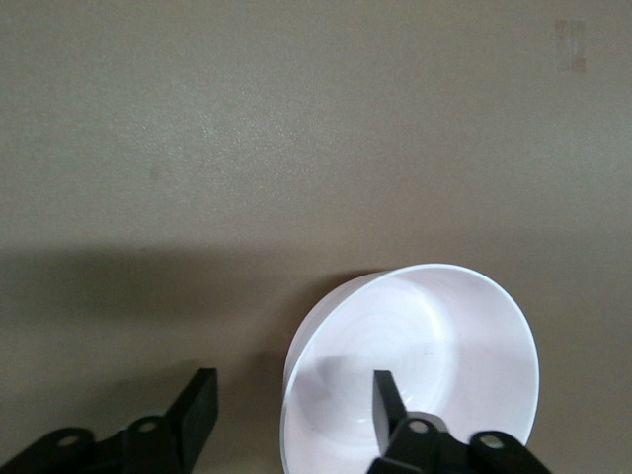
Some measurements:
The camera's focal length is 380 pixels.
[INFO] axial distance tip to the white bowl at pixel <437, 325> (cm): 3.7
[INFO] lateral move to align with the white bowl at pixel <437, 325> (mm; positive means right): +72
